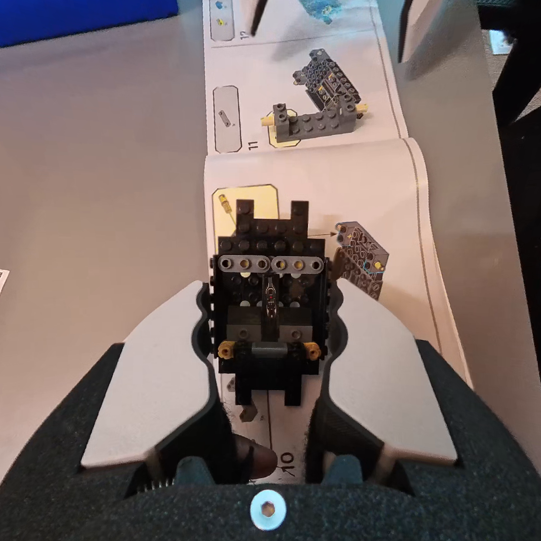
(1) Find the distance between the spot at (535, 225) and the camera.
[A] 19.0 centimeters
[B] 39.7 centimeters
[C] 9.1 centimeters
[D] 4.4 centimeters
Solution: A
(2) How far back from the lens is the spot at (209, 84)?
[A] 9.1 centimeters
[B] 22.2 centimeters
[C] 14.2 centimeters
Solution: B
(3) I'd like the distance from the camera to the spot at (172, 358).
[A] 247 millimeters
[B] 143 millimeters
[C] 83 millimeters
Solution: C
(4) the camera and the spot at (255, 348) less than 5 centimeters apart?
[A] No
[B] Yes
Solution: A
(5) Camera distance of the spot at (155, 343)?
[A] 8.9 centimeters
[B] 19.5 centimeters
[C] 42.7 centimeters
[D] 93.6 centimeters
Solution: A
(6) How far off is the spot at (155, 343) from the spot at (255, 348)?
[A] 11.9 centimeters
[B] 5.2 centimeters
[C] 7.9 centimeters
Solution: B
